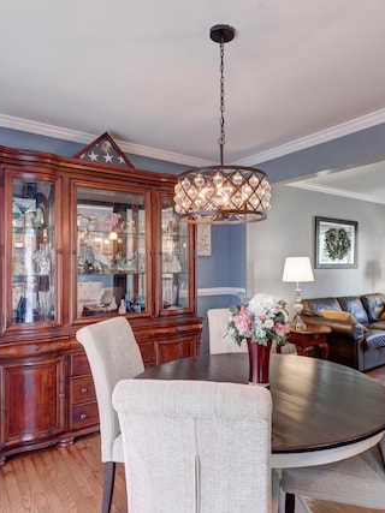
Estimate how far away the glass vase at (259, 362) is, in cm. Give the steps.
Endpoints: (259, 343), (256, 384)
Real size ≈ 20.3 cm
Size in pixels = √((259 - 256)² + (384 - 343)²) = 41 px
Focal length ≈ 360 px
Depth = focal length × real size / size in pixels = 360 × 20.3 / 41 = 178.2 cm
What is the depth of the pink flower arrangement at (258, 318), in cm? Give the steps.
Endpoints: (228, 318), (289, 318)
Real size ≈ 28.2 cm
Size in pixels = 289 - 228 = 61 px
Depth = focal length × real size / size in pixels = 360 × 28.2 / 61 = 166.4 cm
